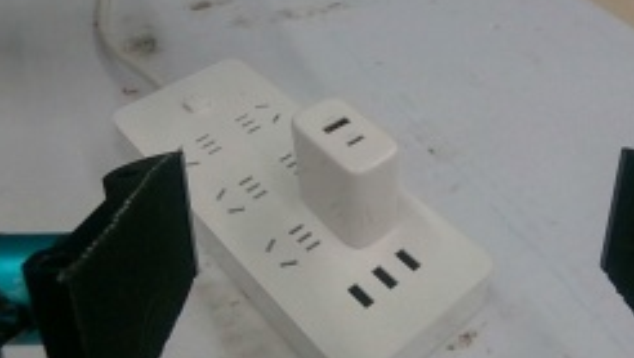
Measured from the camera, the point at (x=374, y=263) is 24.5 centimetres away.
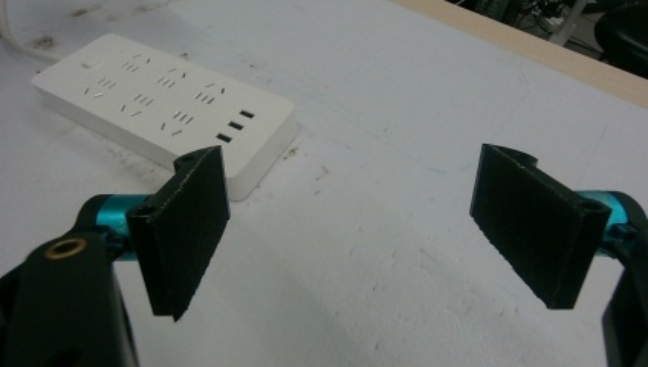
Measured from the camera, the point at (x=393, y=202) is 24.5 centimetres away.
